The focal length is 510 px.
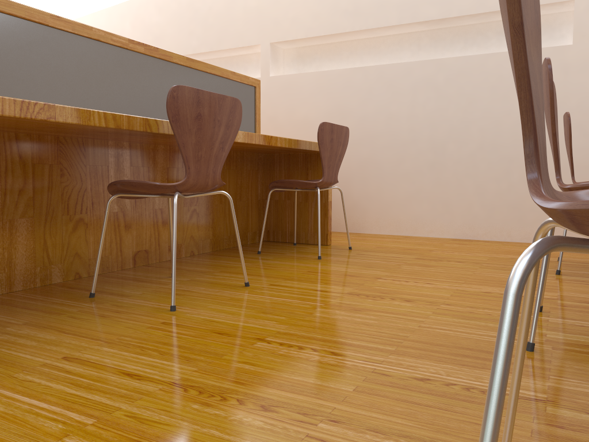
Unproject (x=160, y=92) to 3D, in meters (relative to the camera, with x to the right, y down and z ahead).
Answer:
(-0.65, -0.62, 2.46)

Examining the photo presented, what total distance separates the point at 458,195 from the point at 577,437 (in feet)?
9.04

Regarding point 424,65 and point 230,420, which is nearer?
point 230,420

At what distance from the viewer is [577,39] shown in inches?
120

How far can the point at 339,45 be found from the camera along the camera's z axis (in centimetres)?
399

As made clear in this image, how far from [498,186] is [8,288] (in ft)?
9.24

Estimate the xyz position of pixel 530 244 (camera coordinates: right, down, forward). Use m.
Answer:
(1.47, 0.14, 3.17)

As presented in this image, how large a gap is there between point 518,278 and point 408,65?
3416 mm

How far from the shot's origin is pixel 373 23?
3623 millimetres

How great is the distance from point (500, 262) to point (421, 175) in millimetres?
1173

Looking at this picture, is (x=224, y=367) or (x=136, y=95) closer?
(x=224, y=367)

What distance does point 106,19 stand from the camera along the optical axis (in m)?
4.85

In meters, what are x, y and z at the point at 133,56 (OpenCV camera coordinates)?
(-0.73, -0.74, 2.30)

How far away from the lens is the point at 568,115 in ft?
6.98

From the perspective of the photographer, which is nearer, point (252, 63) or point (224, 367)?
point (224, 367)

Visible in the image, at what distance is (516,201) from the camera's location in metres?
3.26

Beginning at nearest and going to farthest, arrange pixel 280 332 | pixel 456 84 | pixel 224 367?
pixel 224 367
pixel 280 332
pixel 456 84

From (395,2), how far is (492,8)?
2.13 ft

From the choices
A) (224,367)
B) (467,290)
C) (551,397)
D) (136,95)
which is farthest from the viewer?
(136,95)

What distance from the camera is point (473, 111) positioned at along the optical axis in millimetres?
3348

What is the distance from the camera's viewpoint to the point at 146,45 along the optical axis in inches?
93.0

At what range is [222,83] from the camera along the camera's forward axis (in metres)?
2.90

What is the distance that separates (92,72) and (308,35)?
7.03ft
